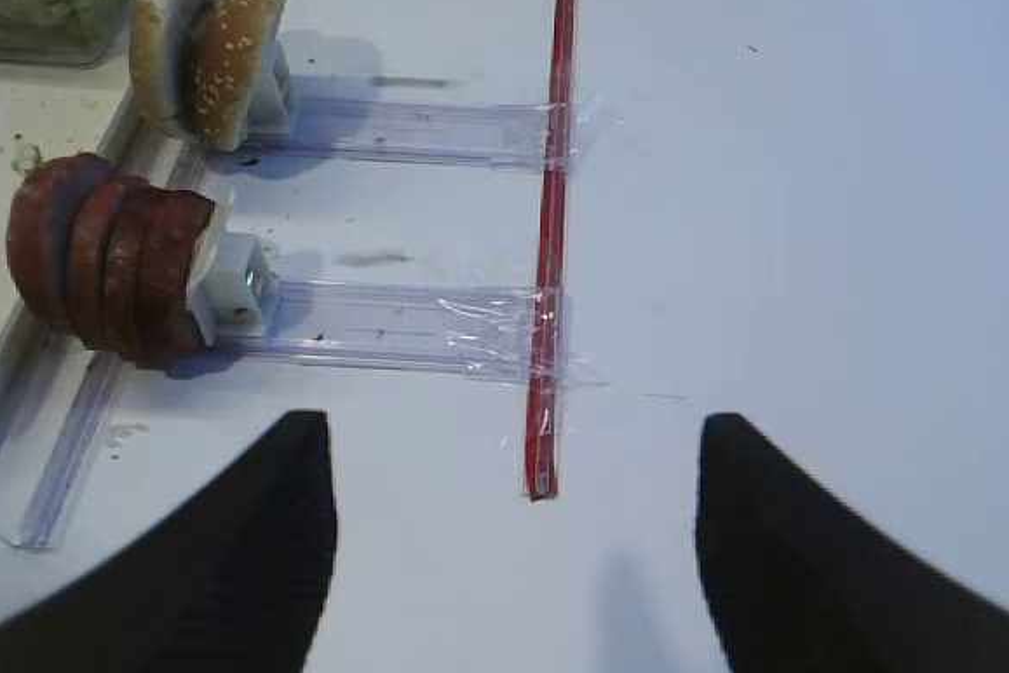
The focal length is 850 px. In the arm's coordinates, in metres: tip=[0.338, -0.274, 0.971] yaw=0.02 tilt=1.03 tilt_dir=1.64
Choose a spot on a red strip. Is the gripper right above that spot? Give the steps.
Red strip: at (555, 164)
Where the gripper would land: below the picture
Offset right in the picture ≈ 0.004 m
Offset up in the picture ≈ 0.222 m
Picture right, in the arm's axes = (cos(yaw), sin(yaw)) = (cos(0.02), sin(0.02)) = (1.000, 0.020)
Picture up, in the arm's axes = (-sin(yaw), cos(yaw)) = (-0.020, 1.000)
Move = offset right × picture right + offset up × picture up = 0.004 × (1.000, 0.020) + 0.222 × (-0.020, 1.000) = (0.000, 0.222) m
Goal = tip + move = (0.338, -0.274) + (0.000, 0.222) = (0.338, -0.052) m
Distance to move = √(0.000² + 0.222²) = 0.222 m
Lined up (within 0.02 m)? 0.222 ≥ 0.02, so no
